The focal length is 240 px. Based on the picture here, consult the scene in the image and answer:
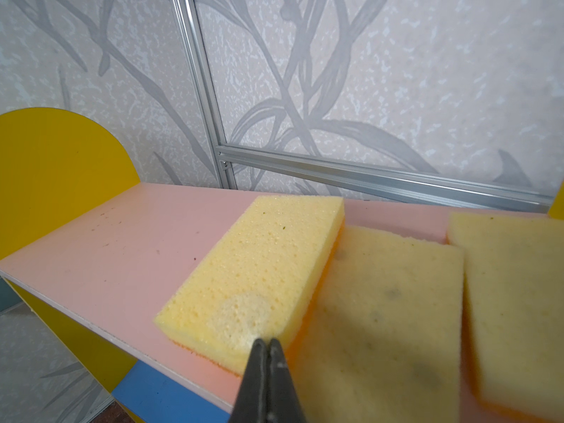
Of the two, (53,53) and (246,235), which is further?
(53,53)

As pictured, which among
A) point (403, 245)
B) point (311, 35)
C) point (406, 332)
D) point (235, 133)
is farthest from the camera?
point (235, 133)

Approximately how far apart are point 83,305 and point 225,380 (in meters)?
0.14

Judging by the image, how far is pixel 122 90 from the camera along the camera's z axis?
0.43 meters

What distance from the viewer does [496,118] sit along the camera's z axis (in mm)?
262

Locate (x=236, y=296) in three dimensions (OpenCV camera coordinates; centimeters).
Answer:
(-2.3, 3.9, 11.5)

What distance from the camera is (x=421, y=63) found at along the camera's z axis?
0.28 metres

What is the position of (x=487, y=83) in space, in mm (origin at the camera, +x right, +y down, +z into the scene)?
(203, -119, 255)

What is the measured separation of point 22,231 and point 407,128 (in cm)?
48.5

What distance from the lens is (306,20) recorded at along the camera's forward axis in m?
0.34

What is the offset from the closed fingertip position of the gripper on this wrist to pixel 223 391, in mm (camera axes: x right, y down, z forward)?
(-21, 34, 25)

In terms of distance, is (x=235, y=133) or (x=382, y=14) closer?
(x=382, y=14)

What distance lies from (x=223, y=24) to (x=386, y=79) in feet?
1.05

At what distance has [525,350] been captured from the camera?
0.335 feet

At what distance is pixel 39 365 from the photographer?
43.3cm

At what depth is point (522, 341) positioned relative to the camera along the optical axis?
105 millimetres

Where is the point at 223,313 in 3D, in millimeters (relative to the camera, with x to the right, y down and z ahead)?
(-27, 44, 108)

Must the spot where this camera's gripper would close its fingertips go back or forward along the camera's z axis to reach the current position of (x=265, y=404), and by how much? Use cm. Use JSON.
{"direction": "back", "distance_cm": 2.8}

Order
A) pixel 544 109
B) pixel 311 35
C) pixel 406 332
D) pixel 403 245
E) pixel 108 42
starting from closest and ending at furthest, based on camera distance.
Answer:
pixel 406 332 < pixel 403 245 < pixel 544 109 < pixel 311 35 < pixel 108 42

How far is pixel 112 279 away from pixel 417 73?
1.235 ft

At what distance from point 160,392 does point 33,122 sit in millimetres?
400

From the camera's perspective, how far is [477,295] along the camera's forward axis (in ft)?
0.41

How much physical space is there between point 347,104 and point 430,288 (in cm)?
29.2

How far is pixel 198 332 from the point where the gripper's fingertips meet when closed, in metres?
0.03

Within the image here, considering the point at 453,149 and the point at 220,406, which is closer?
the point at 220,406

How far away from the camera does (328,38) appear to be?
1.091 feet

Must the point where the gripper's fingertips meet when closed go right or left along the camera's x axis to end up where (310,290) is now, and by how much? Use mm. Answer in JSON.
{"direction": "right", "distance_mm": 22}
